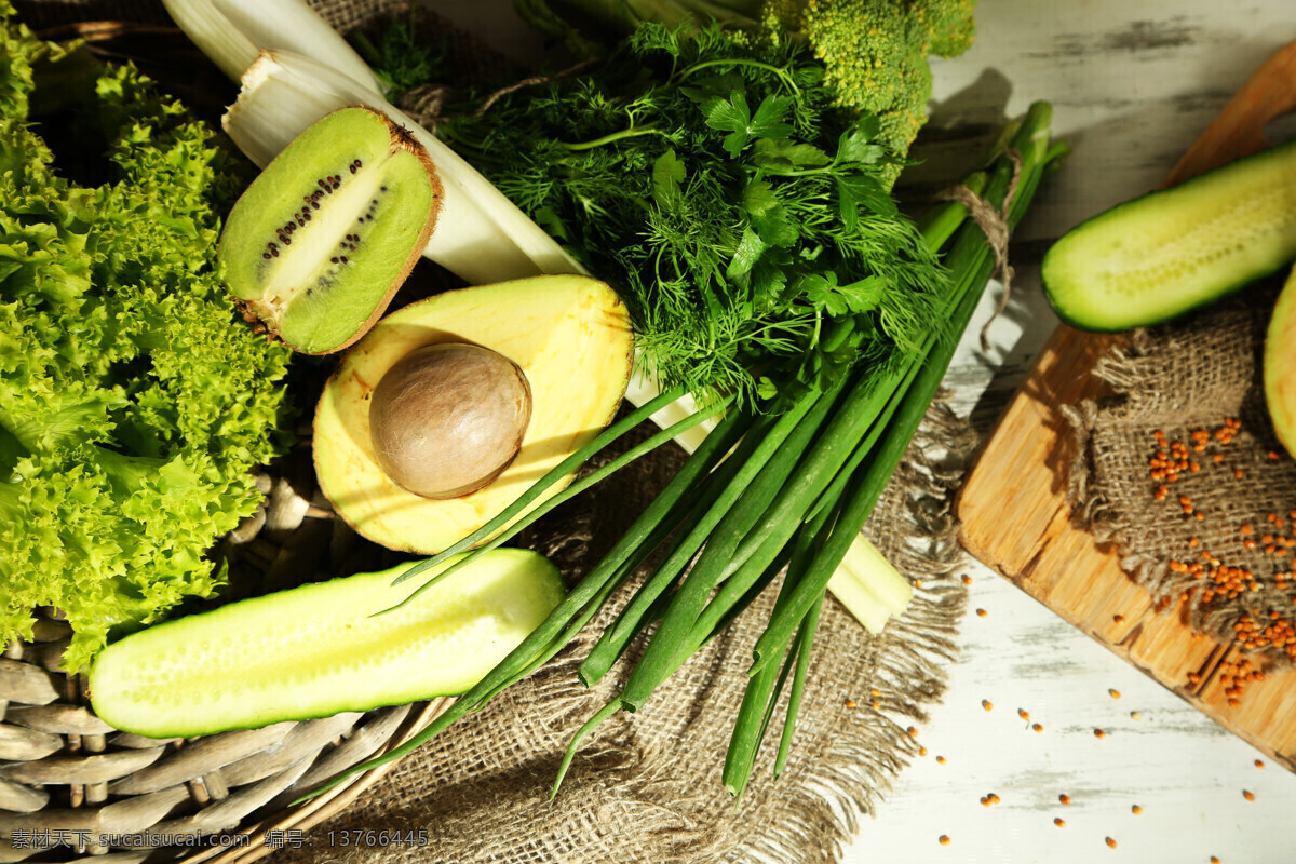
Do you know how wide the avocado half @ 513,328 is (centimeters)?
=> 6.4 cm.
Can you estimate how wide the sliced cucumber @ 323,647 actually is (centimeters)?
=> 3.6 cm.
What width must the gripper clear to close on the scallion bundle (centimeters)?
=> 6.5 cm.
